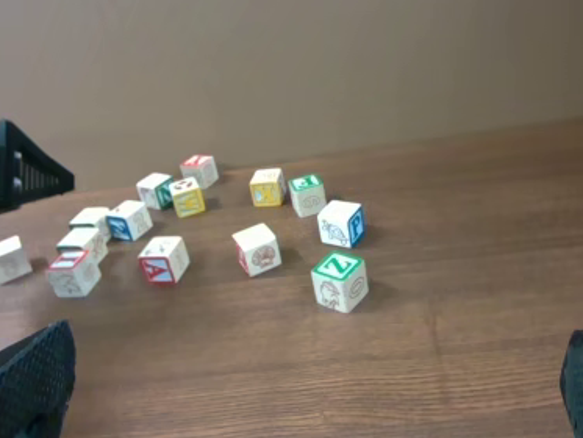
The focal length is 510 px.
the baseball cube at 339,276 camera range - 368 mm.
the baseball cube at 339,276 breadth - 39 mm.
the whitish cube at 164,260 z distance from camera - 431 mm.
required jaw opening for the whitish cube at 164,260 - 41 mm.
